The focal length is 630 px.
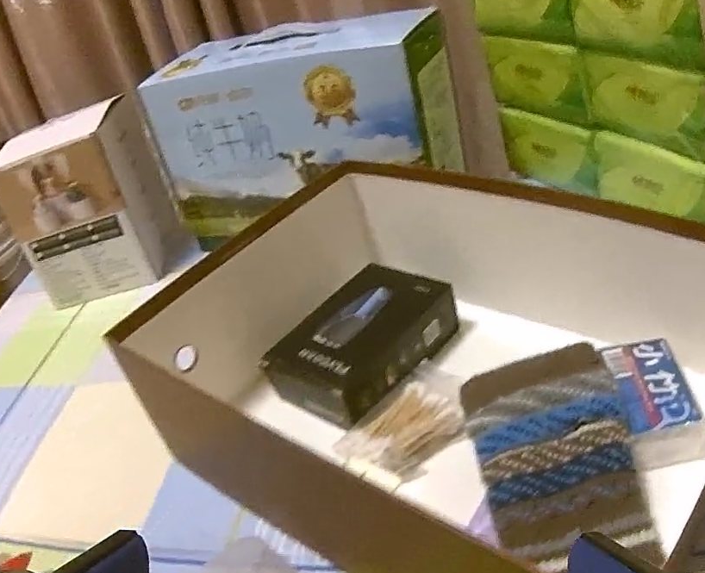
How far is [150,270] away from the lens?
0.660 m

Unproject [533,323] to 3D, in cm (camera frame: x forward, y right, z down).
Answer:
(47.8, 13.8, 2.6)

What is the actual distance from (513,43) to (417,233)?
230 mm

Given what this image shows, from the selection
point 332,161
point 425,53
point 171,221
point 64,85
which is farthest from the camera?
point 64,85

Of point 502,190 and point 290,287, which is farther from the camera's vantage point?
point 290,287

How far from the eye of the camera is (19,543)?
411 millimetres

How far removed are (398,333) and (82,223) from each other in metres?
0.373

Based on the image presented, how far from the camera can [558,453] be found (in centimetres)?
32.8

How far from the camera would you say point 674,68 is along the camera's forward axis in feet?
1.437

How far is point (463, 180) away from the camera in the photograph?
45.1 cm

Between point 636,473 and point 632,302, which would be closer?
point 636,473

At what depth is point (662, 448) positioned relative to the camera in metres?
0.338

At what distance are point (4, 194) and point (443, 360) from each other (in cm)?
47.0

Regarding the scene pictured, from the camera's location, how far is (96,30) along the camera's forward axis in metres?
1.424

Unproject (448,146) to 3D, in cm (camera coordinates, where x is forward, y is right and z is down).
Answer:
(59.8, 9.0, -13.3)

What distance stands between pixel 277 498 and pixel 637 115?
421 millimetres

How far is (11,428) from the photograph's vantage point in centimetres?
52.4

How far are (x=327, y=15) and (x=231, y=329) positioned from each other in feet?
3.635

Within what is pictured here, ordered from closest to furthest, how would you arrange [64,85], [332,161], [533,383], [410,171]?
[533,383] → [410,171] → [332,161] → [64,85]

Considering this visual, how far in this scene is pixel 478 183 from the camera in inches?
17.46

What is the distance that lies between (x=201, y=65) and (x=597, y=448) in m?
0.483

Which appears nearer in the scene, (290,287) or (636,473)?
(636,473)

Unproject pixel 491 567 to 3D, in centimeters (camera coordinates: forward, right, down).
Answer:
(21.4, 5.1, 10.1)
